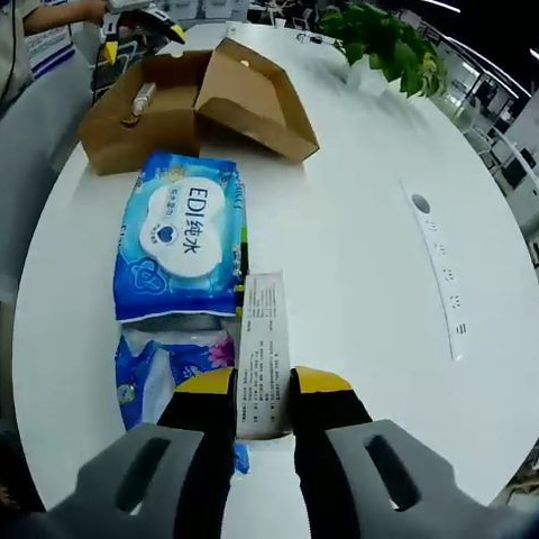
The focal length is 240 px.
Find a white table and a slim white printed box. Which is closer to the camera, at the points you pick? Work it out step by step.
White table: at (353, 246), depth ≈ 26.6 cm
Slim white printed box: at (263, 347), depth ≈ 12.4 cm
Depths: 12.4 < 26.6
Answer: slim white printed box
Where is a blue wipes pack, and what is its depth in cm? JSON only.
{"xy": [177, 235], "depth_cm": 19.2}
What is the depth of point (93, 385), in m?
0.17
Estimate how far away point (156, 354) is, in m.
0.14
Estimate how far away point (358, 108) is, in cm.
43.9
